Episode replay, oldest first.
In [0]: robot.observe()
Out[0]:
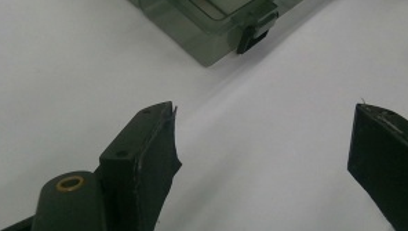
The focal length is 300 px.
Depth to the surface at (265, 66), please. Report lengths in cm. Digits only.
19.8
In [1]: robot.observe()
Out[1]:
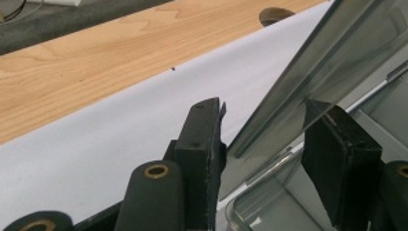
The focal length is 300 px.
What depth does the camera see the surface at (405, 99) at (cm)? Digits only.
18.9
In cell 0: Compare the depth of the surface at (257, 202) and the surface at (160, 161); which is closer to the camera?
surface at (160, 161)
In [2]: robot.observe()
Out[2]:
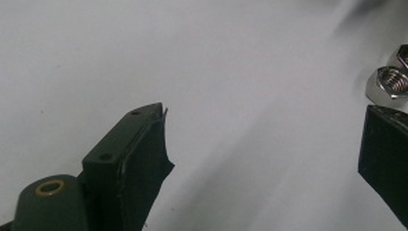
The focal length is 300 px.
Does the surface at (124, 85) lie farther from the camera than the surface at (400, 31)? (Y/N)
N
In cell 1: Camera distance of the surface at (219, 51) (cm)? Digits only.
25.3
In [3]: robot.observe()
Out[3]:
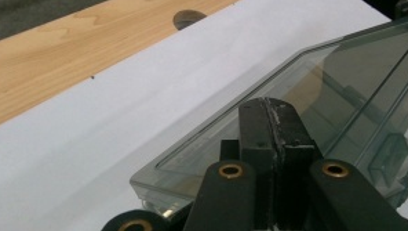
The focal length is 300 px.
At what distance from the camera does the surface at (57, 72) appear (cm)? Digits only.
30.0
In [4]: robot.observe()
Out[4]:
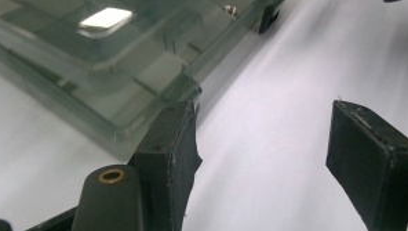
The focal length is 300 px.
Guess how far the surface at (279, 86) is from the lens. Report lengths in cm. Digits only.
21.2
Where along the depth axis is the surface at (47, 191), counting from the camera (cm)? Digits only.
15.2
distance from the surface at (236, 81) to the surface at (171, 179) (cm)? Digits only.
14.2
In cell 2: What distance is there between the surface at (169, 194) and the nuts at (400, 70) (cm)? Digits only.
13.6
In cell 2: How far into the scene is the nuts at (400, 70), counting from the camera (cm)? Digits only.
15.2
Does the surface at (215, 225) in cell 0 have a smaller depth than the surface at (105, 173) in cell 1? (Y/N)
Y
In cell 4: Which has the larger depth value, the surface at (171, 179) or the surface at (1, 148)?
surface at (1, 148)
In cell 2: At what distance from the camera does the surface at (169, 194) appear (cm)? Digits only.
13.3
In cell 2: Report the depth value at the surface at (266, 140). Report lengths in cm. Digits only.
14.7
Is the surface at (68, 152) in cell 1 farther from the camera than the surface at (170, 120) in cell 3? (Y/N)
N
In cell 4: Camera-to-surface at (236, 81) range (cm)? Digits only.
20.8
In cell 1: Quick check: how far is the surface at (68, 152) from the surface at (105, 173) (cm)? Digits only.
2.7
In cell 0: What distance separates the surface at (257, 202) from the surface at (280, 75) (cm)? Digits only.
8.8
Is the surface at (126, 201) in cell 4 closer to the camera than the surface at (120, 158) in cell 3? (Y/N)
Y
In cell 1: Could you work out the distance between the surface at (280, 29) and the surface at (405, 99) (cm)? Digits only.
13.0
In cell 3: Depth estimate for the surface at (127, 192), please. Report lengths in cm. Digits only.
22.4
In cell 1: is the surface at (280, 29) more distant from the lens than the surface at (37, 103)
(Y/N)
Y
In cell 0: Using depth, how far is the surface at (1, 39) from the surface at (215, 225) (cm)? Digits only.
16.2
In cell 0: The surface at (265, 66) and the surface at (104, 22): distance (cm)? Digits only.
10.9
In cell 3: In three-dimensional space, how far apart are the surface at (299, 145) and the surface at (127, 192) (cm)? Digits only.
17.1
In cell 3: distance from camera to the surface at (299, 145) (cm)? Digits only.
8.1
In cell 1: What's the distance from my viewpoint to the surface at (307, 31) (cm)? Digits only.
28.2
